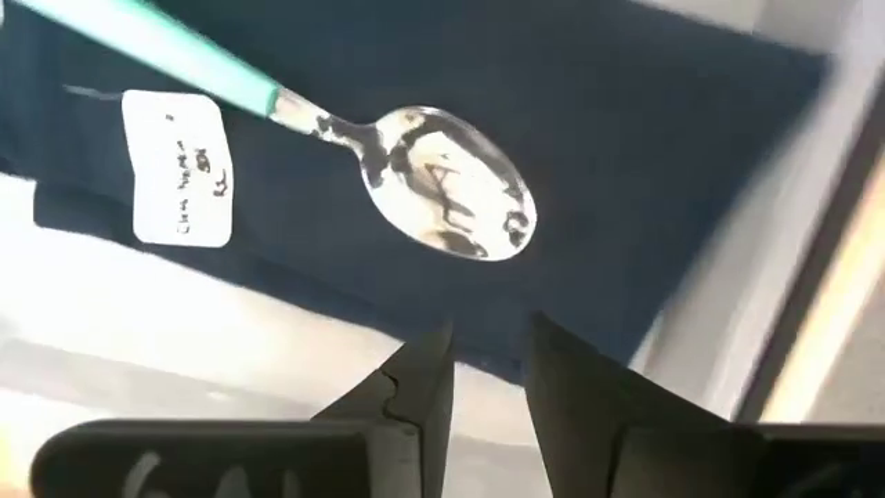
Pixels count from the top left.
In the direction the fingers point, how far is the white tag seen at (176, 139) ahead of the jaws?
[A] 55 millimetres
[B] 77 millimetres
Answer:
A
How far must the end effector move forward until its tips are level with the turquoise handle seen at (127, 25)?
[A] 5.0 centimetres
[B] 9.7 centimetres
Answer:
A
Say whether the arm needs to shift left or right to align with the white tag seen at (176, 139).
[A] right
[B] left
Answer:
B
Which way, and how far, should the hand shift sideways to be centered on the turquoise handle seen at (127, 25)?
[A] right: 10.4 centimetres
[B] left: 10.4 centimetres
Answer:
B
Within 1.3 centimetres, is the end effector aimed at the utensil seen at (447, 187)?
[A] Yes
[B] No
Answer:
B
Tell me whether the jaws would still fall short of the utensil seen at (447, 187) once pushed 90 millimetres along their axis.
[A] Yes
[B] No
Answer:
B
